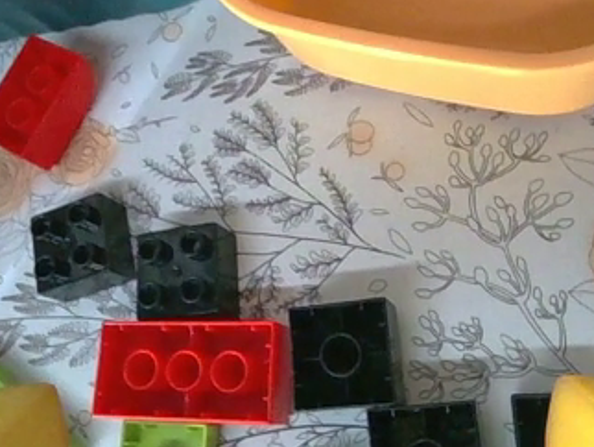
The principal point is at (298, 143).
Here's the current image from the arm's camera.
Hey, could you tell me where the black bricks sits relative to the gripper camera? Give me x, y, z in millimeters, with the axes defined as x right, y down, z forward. [-39, 44, 251]
